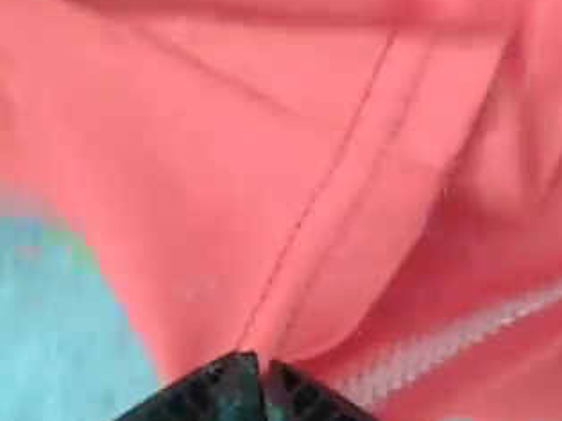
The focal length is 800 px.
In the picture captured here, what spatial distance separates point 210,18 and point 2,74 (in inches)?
1.70

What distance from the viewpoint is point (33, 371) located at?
0.702 feet

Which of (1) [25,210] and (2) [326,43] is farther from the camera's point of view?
(1) [25,210]

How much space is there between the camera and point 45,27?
16.0 cm

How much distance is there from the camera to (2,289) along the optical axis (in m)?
0.203

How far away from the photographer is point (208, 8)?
0.162 metres

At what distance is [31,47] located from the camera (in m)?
0.162

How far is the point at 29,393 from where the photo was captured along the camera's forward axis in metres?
0.217

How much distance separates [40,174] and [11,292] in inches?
1.63

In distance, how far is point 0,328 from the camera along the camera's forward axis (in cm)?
20.8

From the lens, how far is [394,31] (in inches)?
6.17

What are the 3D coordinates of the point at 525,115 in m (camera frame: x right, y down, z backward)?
(0.049, -0.019, -0.162)

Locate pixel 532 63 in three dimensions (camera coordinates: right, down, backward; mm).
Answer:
(50, -29, -158)

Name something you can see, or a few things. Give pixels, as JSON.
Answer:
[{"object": "red shirt", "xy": [319, 83]}]

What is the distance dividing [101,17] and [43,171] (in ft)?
0.117

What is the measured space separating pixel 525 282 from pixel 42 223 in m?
0.113
